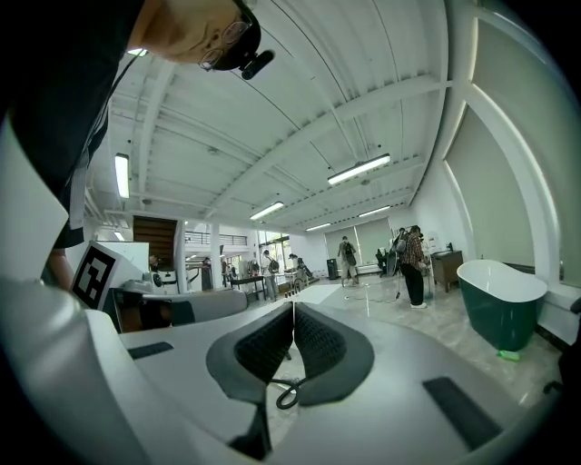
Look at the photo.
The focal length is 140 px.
lens-to-point (381,315) distance (feet): 6
lens-to-point (305,200) distance (feet): 13
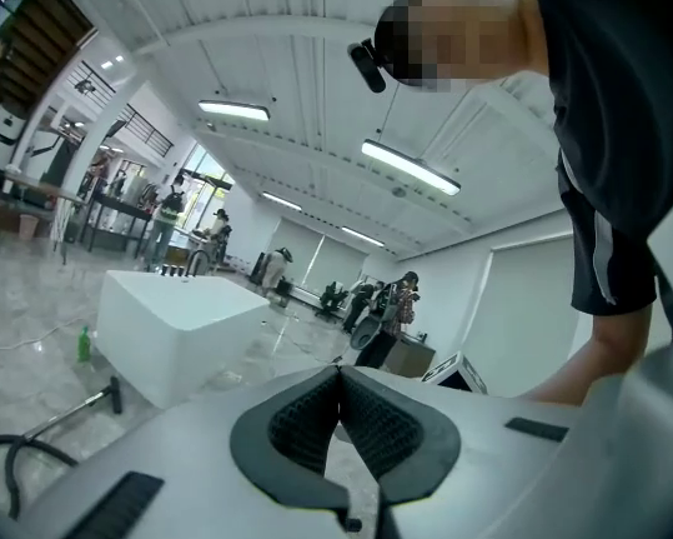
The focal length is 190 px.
lens-to-point (382,179) distance (feet): 9
lens-to-point (174,249) distance (feet): 11
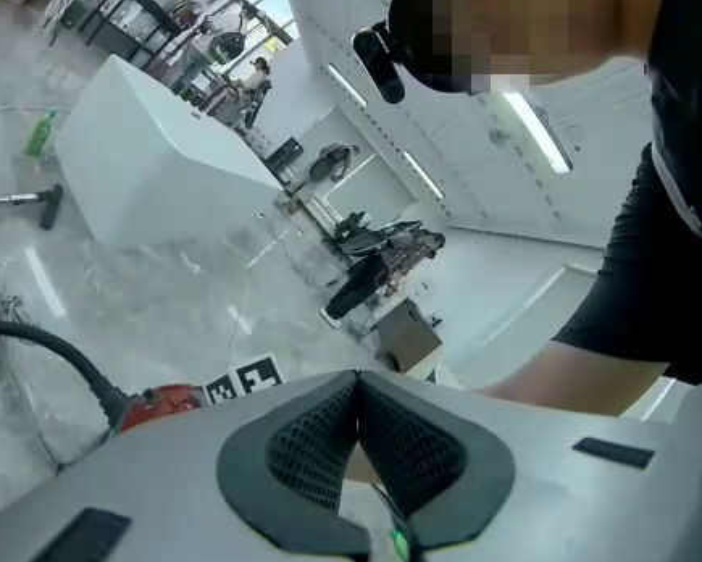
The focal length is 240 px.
lens-to-point (279,276) distance (feet): 8
lens-to-point (289,356) distance (feet): 5
